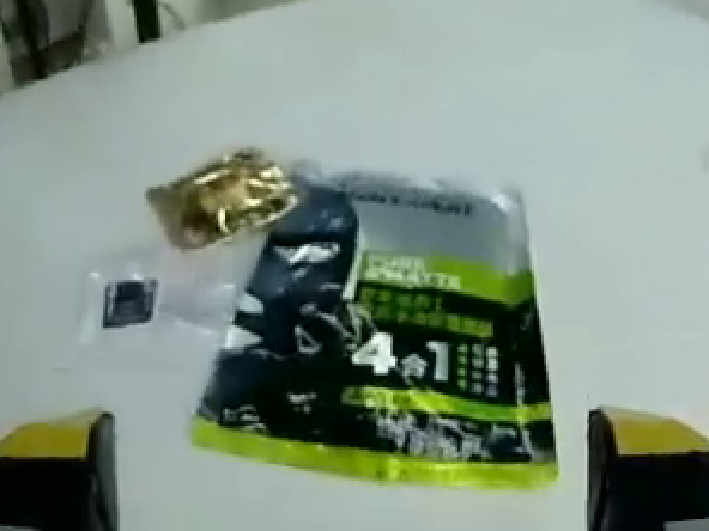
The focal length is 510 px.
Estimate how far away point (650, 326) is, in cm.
18.4
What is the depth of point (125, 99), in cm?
34.0
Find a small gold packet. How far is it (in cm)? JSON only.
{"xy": [240, 192], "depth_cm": 24.4}
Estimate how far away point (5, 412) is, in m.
0.142
